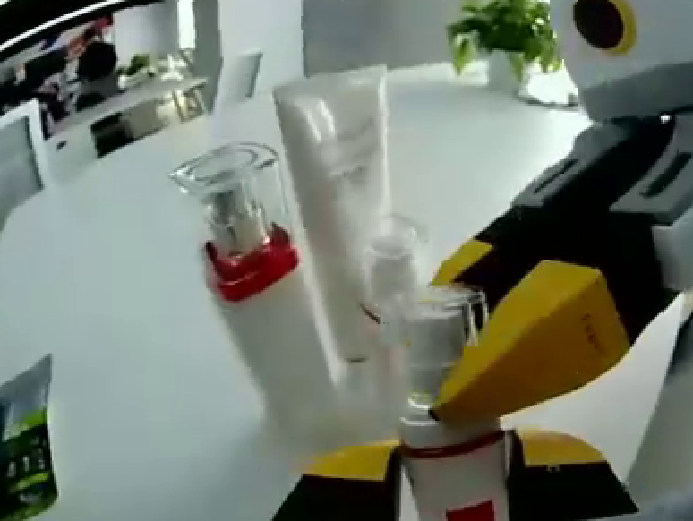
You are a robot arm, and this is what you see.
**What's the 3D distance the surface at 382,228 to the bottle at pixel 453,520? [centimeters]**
12.2 centimeters

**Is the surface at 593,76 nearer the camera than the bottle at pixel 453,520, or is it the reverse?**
The bottle at pixel 453,520

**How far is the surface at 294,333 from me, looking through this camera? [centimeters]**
17.0 centimeters

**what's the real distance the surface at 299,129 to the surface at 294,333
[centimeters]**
8.8 centimeters

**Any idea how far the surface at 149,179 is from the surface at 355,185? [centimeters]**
60.6 centimeters

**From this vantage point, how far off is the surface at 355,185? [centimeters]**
16.7 centimeters

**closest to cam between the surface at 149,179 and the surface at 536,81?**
The surface at 149,179

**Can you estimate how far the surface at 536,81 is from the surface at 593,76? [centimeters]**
104.4 centimeters

